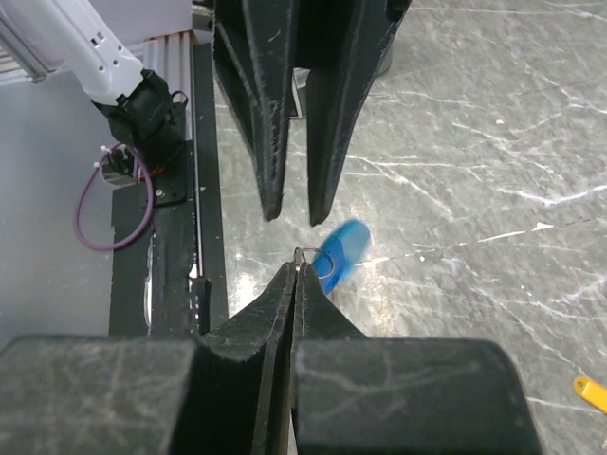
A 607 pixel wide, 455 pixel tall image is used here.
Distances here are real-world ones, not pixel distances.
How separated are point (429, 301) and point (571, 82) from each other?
43.3cm

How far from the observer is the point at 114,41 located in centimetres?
42.0

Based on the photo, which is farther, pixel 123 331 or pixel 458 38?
pixel 458 38

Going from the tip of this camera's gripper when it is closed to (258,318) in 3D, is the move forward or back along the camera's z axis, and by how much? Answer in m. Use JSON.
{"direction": "back", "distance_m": 0.059}

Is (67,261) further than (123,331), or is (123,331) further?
(67,261)

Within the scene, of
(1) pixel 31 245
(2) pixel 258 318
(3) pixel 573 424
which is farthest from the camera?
(1) pixel 31 245

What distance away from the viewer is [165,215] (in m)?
0.545

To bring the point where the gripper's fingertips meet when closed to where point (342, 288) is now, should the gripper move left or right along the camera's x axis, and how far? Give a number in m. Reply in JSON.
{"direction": "right", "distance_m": 0.046}

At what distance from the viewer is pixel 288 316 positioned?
9.6 cm

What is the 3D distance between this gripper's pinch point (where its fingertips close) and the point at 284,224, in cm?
37.4

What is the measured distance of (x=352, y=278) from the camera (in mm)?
476

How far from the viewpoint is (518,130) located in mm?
550

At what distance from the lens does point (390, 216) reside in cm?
50.9

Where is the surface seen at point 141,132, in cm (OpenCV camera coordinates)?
(-22.4, -12.4, 49.2)

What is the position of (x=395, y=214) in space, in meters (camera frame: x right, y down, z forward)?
(0.115, -0.015, 0.509)

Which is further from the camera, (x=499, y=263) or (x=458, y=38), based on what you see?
(x=458, y=38)

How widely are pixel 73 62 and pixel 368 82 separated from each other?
0.412 m

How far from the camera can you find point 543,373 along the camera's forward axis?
404 mm

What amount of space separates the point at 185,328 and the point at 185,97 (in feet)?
1.312

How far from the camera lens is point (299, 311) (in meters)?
0.095

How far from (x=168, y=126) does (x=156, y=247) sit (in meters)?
0.179

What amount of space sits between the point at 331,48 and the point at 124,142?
45.3 cm

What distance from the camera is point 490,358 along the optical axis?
33 millimetres

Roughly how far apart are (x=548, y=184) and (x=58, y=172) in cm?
74.6

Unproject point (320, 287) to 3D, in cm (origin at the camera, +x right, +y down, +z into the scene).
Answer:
(0.3, 1.9, 11.6)

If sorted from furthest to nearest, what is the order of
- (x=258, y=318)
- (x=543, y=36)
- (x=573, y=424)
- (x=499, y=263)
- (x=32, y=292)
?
(x=543, y=36), (x=32, y=292), (x=499, y=263), (x=573, y=424), (x=258, y=318)

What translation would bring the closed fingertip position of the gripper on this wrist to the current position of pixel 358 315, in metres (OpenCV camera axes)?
(0.064, 0.090, 0.305)
